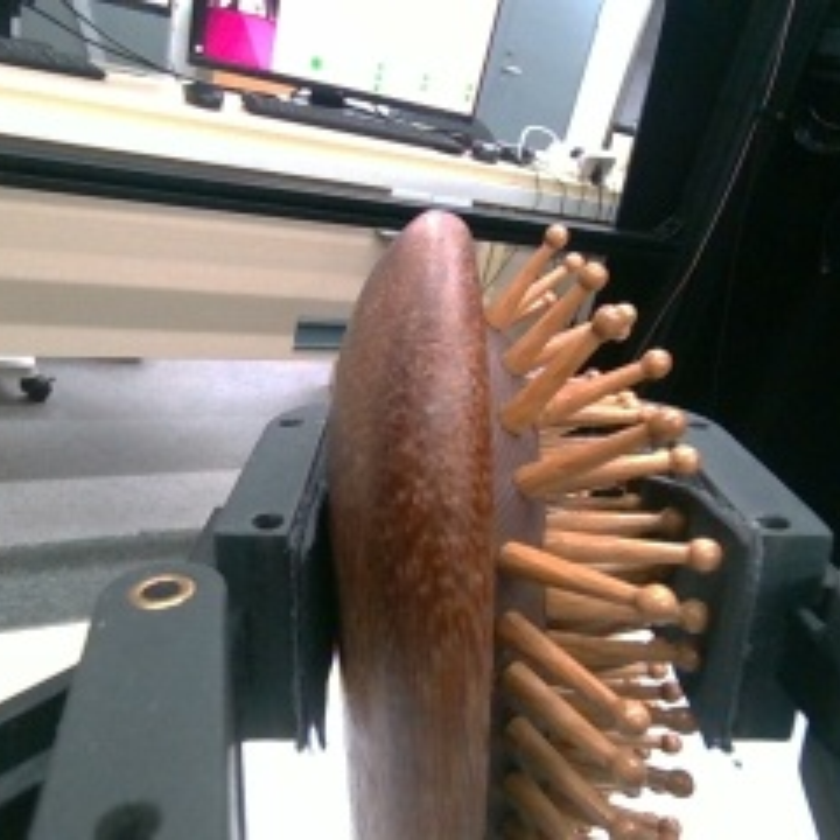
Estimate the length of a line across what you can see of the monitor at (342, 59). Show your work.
Real span ≈ 60.6 cm
Endpoints: (190, 59), (484, 59)
Span in the image = 484 − 190 = 294 px
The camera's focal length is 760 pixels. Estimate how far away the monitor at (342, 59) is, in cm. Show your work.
Depth = focal length × real span ÷ span in the image = 760 × 60.6 ÷ 294 = 156.7 cm
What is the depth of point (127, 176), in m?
0.876
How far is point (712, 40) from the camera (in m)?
1.159
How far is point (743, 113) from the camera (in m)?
1.187
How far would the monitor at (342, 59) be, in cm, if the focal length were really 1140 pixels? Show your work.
Depth = focal length × real span ÷ span in the image = 1140 × 60.6 ÷ 294 = 235.0 cm
